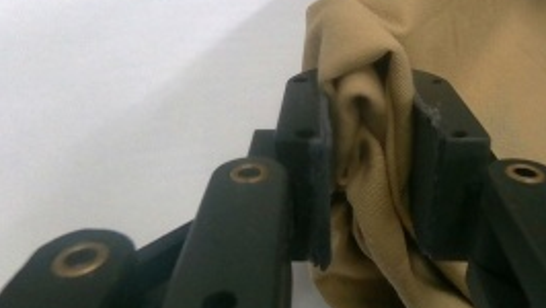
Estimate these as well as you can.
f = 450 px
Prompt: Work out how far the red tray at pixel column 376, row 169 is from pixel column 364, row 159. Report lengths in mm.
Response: red tray not found

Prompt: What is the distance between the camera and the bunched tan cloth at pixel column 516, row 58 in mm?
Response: 170

